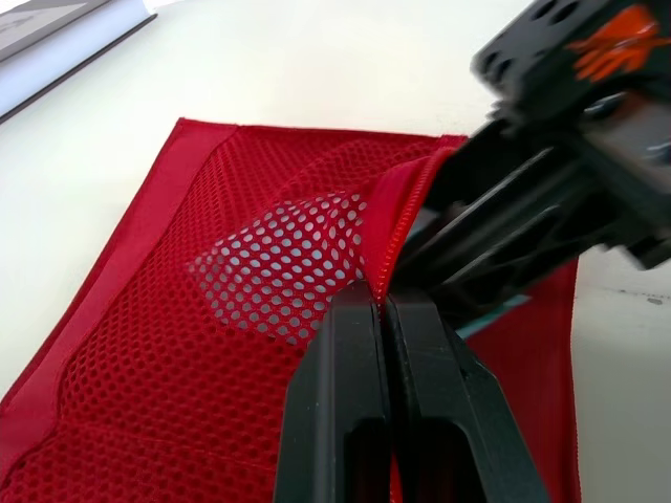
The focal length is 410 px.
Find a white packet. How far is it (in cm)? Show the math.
Position in the image: (283, 272)
Edges: (218, 320), (359, 229)
Span in pixels = √((359 - 218)² + (320 - 229)²) = 168 px
Physical span ≈ 5.2 cm
Depth = focal length × physical span / span in pixels = 410 × 5.2 / 168 = 12.7 cm
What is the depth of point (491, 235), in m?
0.10
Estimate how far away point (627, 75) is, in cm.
7.6
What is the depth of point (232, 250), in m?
0.14
